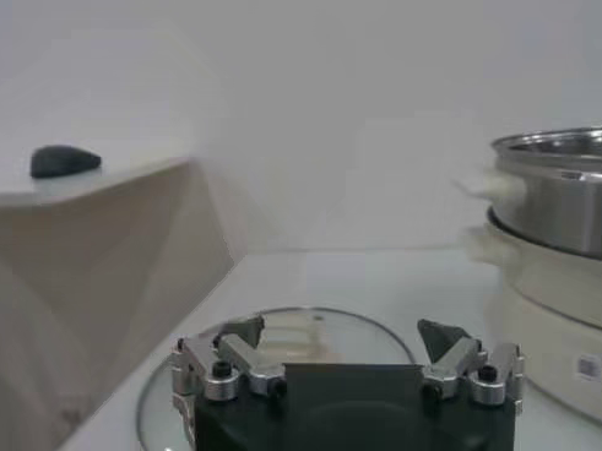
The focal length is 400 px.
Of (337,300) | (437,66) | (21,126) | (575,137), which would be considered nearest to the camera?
(575,137)

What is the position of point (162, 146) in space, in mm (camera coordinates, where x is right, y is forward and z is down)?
(-260, 777, -149)

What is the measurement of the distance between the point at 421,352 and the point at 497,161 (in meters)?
0.221

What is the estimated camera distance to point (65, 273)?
3.017ft

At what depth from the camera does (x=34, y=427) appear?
3.610ft

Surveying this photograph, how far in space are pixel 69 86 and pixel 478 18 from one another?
0.729 meters

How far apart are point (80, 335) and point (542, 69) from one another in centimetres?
109.0

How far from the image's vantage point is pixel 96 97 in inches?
30.35

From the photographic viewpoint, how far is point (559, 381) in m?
0.322

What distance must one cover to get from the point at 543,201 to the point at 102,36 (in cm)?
75.8

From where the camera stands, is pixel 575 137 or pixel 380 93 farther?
pixel 380 93

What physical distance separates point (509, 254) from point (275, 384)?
0.910 ft

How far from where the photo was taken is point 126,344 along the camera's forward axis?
0.952 metres

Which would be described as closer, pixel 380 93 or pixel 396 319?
pixel 396 319

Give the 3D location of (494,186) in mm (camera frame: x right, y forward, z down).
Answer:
(163, 327, -32)

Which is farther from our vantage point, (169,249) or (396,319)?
(169,249)

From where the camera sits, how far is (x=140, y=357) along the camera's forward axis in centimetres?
95.8

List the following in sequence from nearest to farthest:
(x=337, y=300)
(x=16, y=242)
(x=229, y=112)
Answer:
(x=337, y=300), (x=229, y=112), (x=16, y=242)

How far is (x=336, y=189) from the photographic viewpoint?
74.2cm

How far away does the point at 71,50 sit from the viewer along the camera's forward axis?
0.751m

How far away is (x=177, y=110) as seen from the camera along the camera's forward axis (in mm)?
751

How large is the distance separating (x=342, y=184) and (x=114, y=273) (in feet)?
1.753

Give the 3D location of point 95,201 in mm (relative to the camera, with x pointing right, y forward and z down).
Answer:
(-416, 844, -48)
